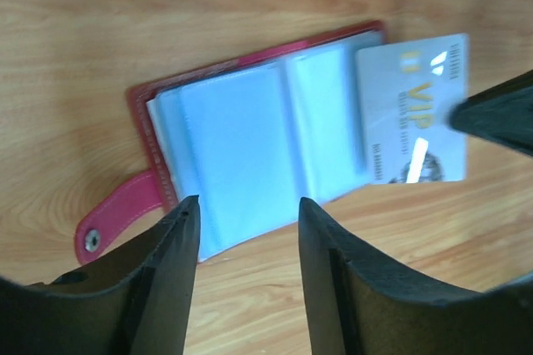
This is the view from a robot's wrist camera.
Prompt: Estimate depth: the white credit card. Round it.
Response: 8 inches.

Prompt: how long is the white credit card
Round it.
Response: 3 inches.

